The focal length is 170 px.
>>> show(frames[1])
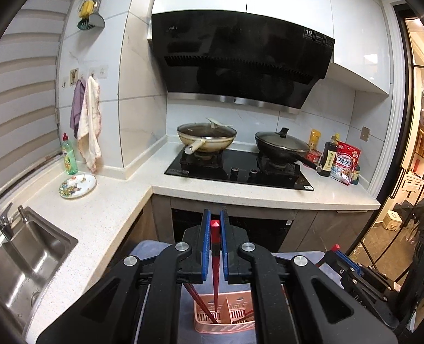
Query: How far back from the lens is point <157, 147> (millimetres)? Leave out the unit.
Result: 1042
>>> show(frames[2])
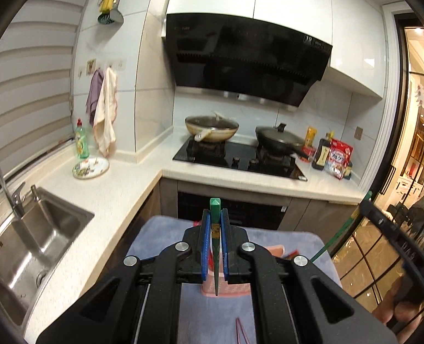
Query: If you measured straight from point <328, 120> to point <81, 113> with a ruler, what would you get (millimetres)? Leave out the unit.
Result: 1745
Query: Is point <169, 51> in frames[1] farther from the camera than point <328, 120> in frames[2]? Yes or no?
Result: No
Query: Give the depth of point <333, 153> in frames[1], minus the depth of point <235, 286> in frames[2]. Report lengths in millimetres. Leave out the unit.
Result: 528
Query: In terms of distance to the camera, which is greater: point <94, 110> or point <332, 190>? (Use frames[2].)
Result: point <332, 190>
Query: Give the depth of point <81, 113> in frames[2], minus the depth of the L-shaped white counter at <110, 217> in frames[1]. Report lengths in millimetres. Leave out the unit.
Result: 194
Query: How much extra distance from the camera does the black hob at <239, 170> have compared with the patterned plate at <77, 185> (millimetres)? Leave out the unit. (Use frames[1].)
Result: 298
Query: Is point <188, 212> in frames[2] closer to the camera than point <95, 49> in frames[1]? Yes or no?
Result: No
